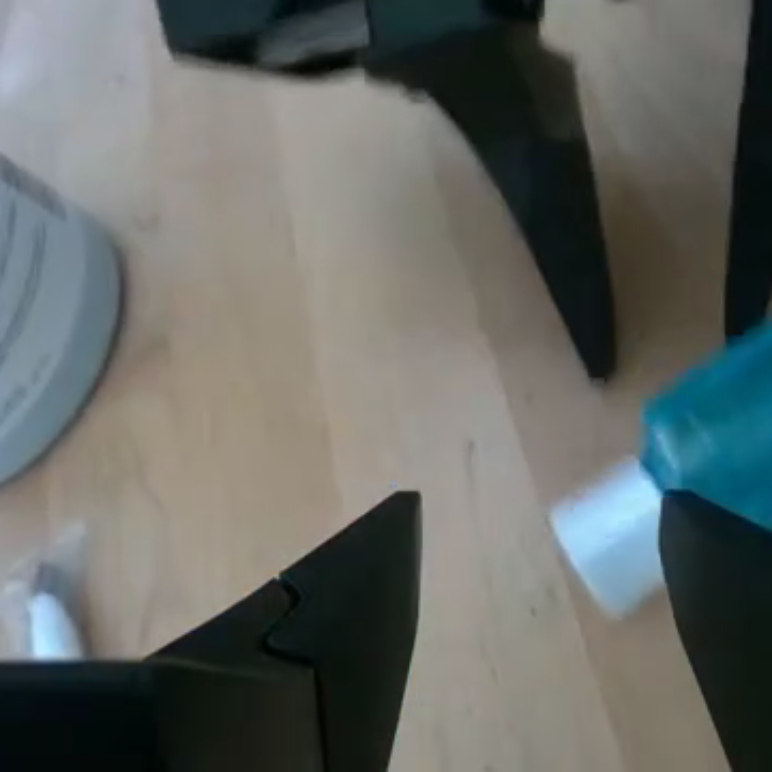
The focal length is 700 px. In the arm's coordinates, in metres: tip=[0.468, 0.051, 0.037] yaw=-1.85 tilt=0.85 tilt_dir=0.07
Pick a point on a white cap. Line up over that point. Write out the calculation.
White cap: pixel (607, 537)
Going straight down, the gripper lands at: (576, 547)
Offset right in the picture ≈ 0.006 m
Offset up in the picture ≈ 0.001 m
Picture right, in the arm's axes = (cos(yaw), sin(yaw)) = (cos(-1.85), sin(-1.85)) = (-0.276, -0.961)
Picture up, in the arm's axes = (-sin(yaw), cos(yaw)) = (0.961, -0.276)
Move = offset right · picture right + offset up · picture up = 0.006 · (-0.276, -0.961) + 0.001 · (0.961, -0.276) = (-0.001, -0.006) m
New position = tip + move = (0.468, 0.051) + (-0.001, -0.006) = (0.467, 0.045) m
Length of the move = √((-0.001)² + (-0.006)²) = 0.006 m
Already lined up (within 0.02 m)? 0.006 < 0.02, so yes
